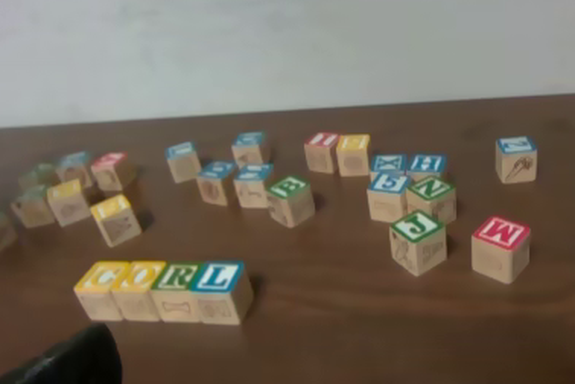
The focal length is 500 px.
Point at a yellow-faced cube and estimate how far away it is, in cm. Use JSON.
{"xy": [113, 215], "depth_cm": 42.7}
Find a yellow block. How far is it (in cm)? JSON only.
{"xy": [107, 272], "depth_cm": 35.8}
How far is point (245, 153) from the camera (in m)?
0.512
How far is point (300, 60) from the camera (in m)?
0.618
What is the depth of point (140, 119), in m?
0.699
